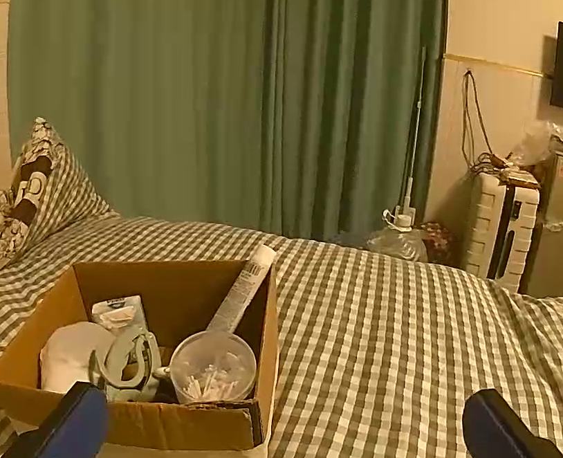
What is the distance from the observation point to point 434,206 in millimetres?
2148

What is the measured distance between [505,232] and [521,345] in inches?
52.48

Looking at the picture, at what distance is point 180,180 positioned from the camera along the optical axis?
1.61 meters

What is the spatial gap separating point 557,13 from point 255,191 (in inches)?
75.68

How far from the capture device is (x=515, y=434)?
0.08 meters

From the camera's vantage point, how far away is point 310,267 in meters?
0.61

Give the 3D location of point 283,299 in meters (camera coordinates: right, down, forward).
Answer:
(0.002, 0.090, 0.537)

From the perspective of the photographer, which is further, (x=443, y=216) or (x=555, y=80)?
(x=443, y=216)

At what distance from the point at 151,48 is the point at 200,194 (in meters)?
0.68

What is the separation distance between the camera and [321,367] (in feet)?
1.39

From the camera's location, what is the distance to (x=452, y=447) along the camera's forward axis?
31.7 centimetres

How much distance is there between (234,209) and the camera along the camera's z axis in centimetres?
215.2

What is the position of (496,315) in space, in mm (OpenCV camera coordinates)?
(294, 114, 523)

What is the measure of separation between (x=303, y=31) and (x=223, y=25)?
591mm

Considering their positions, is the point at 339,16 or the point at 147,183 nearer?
the point at 147,183

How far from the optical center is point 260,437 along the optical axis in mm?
271

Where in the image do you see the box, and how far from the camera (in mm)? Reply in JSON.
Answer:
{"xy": [178, 423], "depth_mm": 256}

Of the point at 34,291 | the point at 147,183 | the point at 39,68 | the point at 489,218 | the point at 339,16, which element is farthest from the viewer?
the point at 339,16
